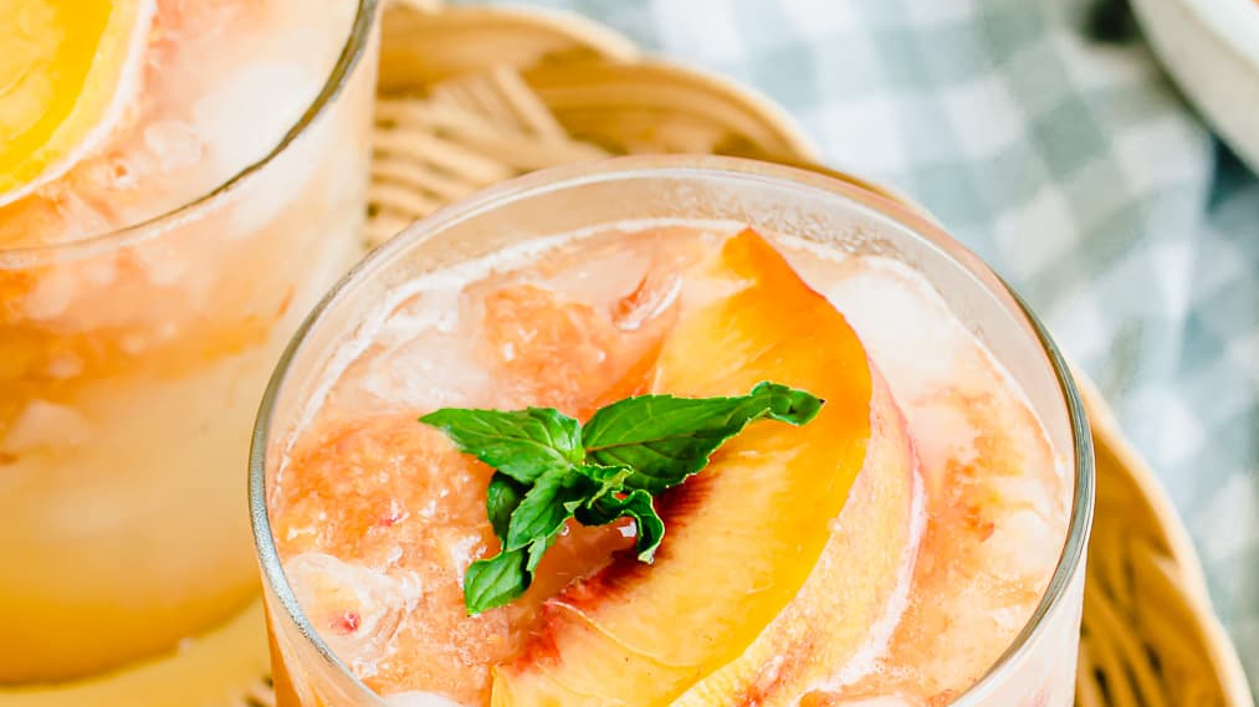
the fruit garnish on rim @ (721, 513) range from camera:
0.41m
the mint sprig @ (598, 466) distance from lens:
0.41m
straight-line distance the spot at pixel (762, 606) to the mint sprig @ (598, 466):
0.03m
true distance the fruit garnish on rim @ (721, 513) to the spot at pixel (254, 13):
0.11m
